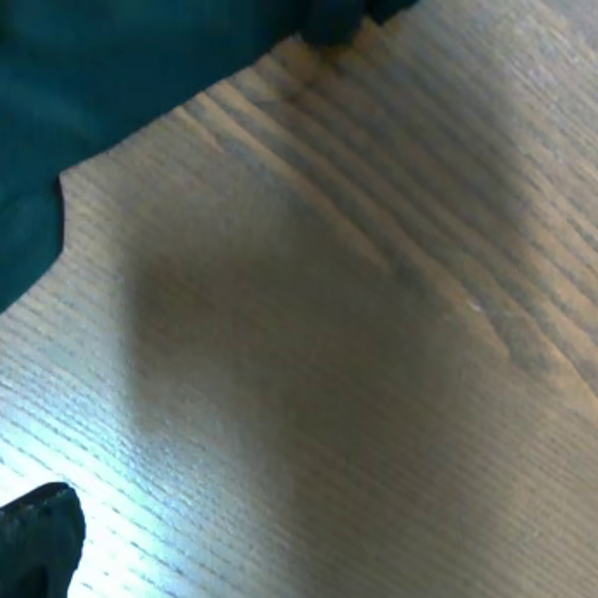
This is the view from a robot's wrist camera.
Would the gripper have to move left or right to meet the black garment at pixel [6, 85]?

left

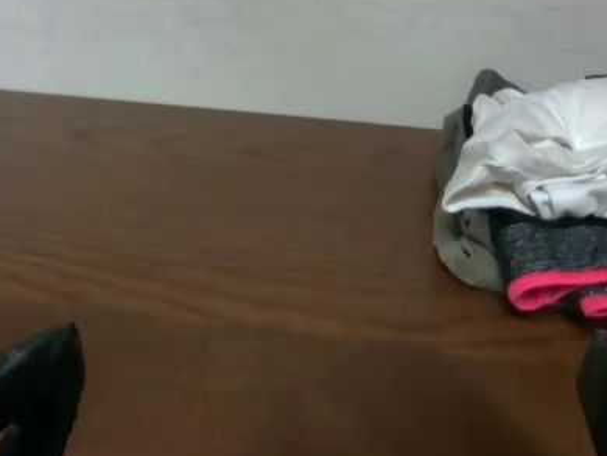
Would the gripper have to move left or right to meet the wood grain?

left

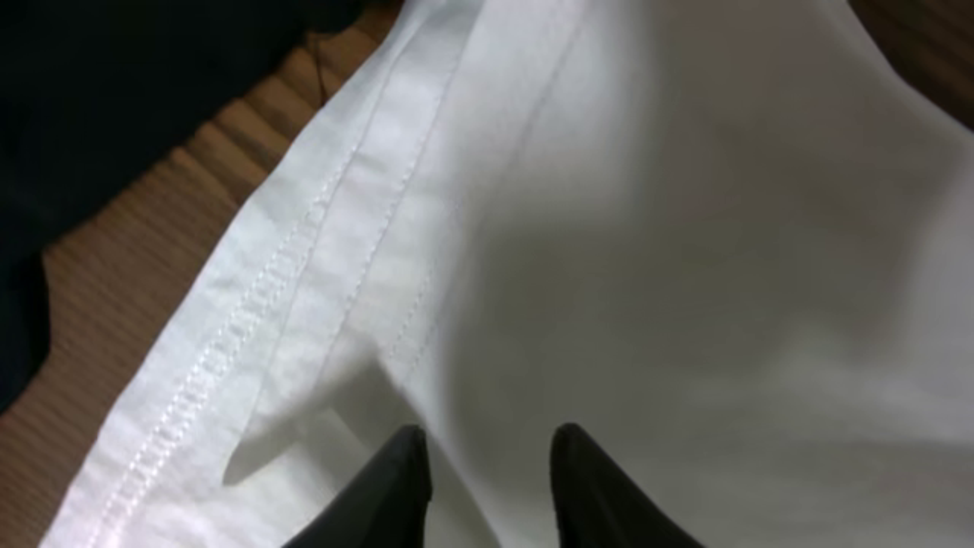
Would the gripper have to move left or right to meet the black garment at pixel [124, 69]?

left

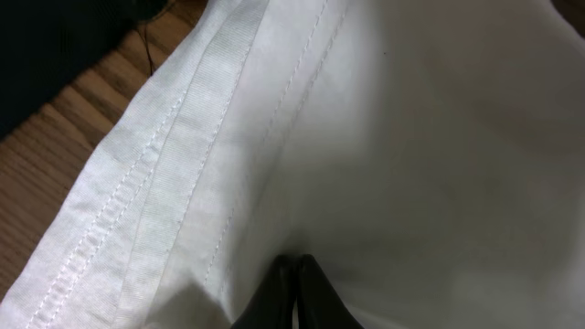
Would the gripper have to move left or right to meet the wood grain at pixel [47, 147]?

left

